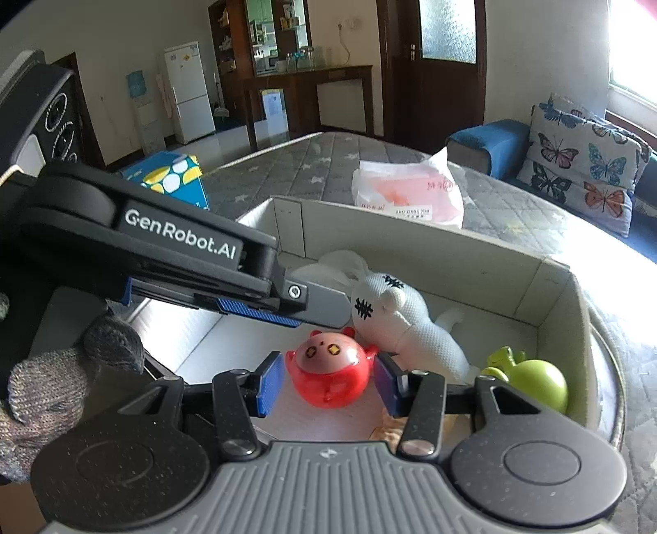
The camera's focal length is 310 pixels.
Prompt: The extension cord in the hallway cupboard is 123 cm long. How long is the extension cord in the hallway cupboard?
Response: The extension cord is 123 cm long.

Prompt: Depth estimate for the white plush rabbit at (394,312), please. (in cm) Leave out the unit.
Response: 19.7

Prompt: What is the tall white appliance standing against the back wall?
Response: A refrigerator

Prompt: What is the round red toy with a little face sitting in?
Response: An open white box

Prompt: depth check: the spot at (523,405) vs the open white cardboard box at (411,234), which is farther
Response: open white cardboard box at (411,234)

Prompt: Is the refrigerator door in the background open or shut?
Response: Shut

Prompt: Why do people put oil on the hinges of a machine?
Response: Oil reduces friction so the moving parts turn smoothly and wear out more slowly.

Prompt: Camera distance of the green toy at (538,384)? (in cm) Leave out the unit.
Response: 13.0

